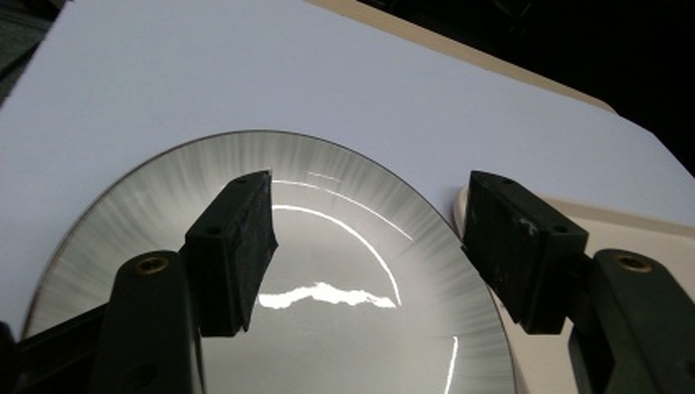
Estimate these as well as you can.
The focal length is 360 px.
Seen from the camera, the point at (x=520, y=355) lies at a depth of 20 cm.
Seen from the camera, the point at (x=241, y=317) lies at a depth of 8 cm.
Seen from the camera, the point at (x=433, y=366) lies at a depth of 16 cm.
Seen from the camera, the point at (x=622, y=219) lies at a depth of 34 cm.
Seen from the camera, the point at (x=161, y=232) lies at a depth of 15 cm.
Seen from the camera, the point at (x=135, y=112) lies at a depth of 19 cm.
